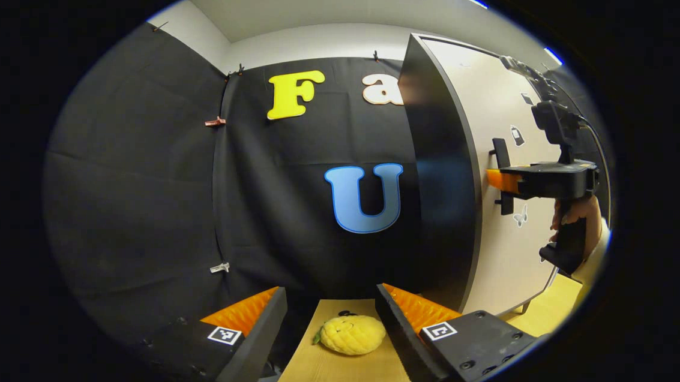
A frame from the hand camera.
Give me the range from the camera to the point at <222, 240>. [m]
0.703
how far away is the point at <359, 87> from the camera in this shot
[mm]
832
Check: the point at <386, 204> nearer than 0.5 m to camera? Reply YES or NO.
NO
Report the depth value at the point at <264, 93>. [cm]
80.4
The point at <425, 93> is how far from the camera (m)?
0.426
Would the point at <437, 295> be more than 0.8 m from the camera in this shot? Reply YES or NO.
NO
